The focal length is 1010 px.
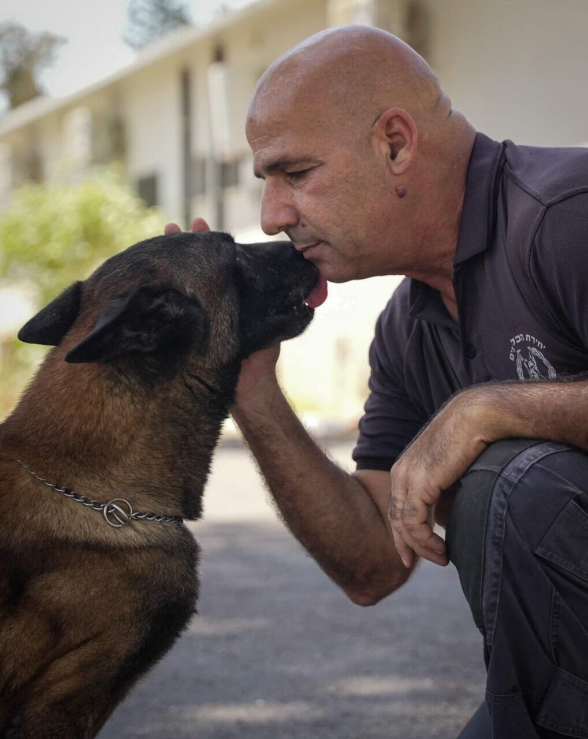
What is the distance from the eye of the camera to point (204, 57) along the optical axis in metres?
17.5

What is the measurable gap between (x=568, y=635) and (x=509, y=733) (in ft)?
0.81

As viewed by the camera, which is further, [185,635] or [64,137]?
[64,137]

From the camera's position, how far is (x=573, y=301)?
8.18ft

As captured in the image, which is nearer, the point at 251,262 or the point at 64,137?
the point at 251,262

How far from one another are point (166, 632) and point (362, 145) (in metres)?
1.48

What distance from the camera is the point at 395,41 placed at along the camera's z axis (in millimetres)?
3059

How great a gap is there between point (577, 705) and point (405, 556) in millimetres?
564

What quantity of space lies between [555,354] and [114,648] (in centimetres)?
136

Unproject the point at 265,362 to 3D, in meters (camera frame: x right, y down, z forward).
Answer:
(-0.09, -0.02, 3.16)

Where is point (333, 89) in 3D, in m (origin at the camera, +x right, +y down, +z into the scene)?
(0.12, -0.82, 2.96)

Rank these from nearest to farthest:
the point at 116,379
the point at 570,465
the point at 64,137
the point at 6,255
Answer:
the point at 570,465
the point at 116,379
the point at 6,255
the point at 64,137

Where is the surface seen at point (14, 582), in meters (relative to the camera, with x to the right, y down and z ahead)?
(-0.70, 0.53, 2.52)

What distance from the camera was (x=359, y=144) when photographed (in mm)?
2963

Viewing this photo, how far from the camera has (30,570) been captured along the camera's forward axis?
2.54 m

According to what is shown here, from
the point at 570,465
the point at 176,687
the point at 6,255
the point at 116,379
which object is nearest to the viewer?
the point at 570,465

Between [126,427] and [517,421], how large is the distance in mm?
1056

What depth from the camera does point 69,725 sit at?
8.07 feet

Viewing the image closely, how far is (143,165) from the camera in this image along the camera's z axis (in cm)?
2008

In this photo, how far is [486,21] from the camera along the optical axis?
39.2 feet

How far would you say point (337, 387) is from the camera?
45.7ft

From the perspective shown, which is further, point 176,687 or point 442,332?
point 176,687

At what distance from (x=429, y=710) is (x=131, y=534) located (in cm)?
146
